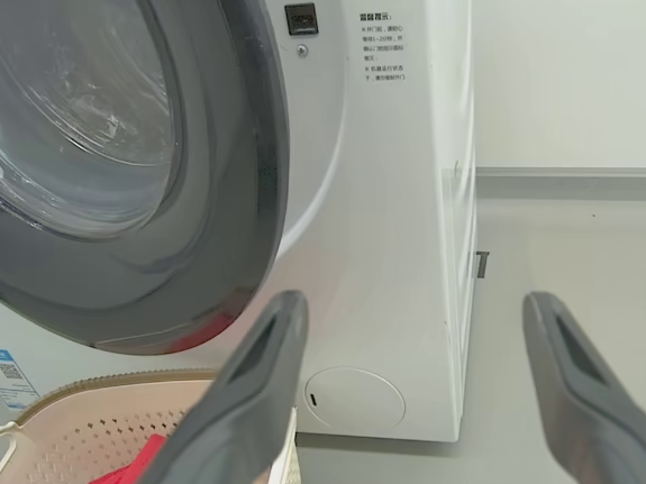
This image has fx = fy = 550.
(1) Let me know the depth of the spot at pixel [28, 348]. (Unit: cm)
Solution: ~63.2 cm
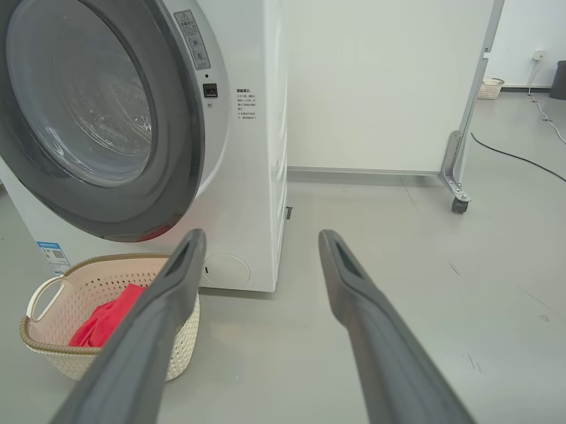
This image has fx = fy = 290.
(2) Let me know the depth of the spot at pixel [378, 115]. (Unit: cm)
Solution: ~98.4 cm
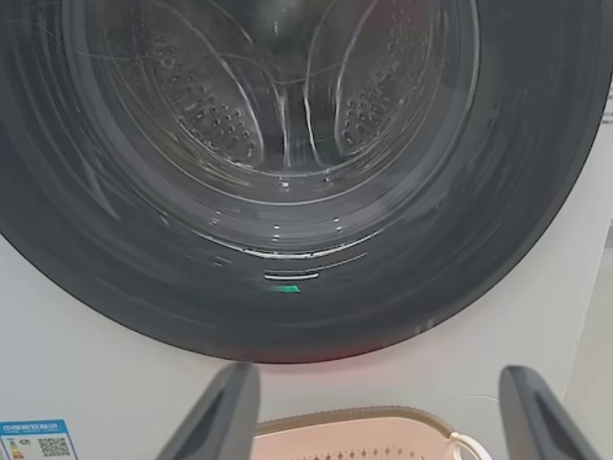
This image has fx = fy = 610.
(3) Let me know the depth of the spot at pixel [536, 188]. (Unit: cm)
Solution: ~43.3 cm
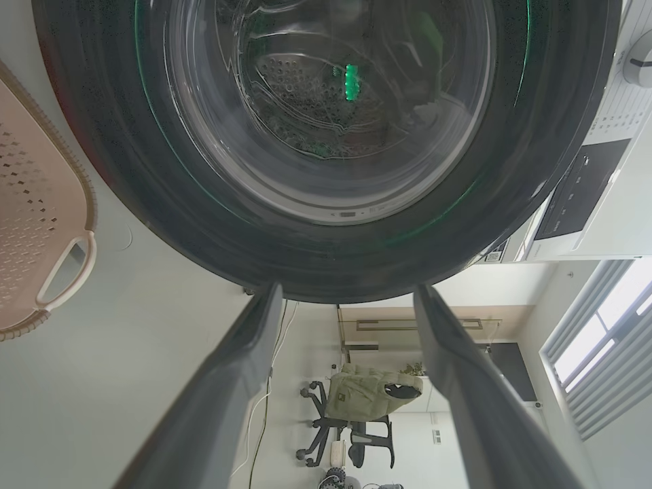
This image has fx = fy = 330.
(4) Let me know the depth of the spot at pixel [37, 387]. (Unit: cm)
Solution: ~47.0 cm
